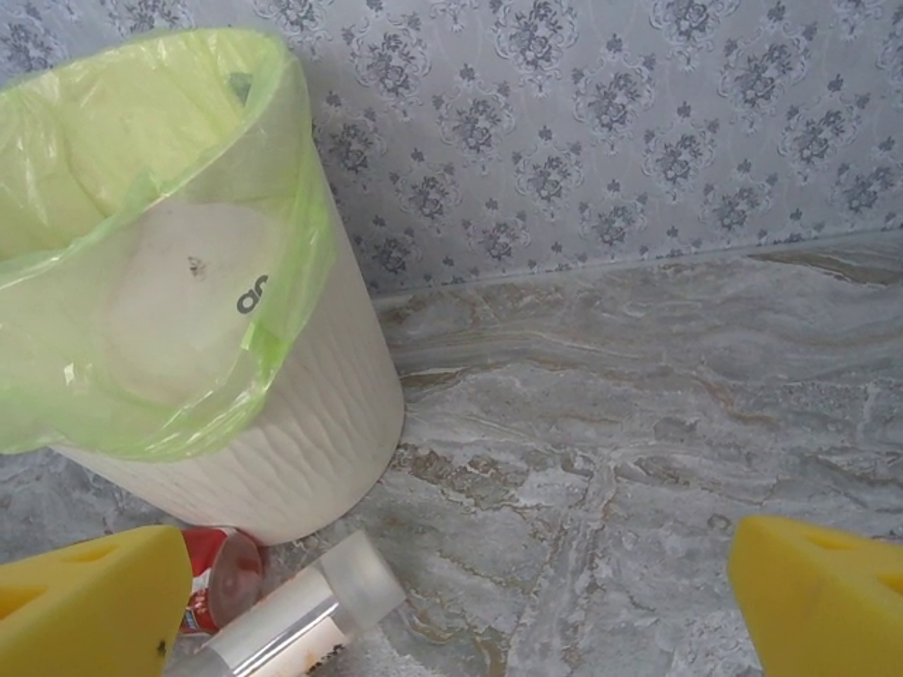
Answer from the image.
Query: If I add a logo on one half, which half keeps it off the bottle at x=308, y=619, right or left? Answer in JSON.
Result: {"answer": "right"}
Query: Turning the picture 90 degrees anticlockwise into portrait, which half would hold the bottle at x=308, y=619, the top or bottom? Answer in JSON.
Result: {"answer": "bottom"}
